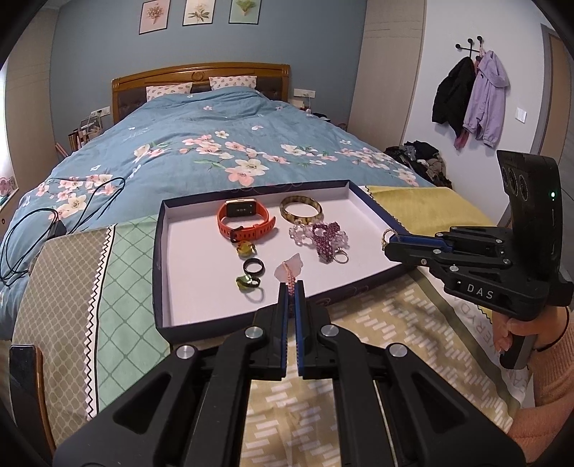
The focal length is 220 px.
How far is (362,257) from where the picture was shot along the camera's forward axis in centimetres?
26.4

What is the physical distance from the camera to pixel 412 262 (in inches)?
6.43

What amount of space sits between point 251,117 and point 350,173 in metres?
0.947

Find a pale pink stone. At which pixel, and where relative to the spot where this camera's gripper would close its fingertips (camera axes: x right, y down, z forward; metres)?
(291, 268), offset (0.002, -0.012, 0.005)

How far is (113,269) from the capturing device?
0.644 feet

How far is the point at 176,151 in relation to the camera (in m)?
0.572

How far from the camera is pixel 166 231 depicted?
254 millimetres

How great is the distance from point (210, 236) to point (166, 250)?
2.27 inches

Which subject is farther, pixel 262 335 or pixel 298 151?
pixel 298 151

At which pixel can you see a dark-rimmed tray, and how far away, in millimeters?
(157,252), 195 millimeters

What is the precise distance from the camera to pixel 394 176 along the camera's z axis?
742mm

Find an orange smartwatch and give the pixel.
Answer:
(248, 219)

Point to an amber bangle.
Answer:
[300,213]

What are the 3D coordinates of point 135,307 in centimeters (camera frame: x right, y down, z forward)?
(-15.1, 7.4, 16.9)

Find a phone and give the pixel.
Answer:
[22,363]

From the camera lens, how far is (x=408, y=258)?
0.166 m

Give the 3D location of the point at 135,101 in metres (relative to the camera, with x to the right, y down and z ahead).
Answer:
(-1.440, -1.221, 1.423)

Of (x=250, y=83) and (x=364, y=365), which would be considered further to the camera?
(x=250, y=83)

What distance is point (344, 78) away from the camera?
2.090 metres

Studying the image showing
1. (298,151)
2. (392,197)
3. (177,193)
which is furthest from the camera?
(298,151)

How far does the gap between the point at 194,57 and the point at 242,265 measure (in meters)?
2.274

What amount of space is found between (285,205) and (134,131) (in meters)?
1.101
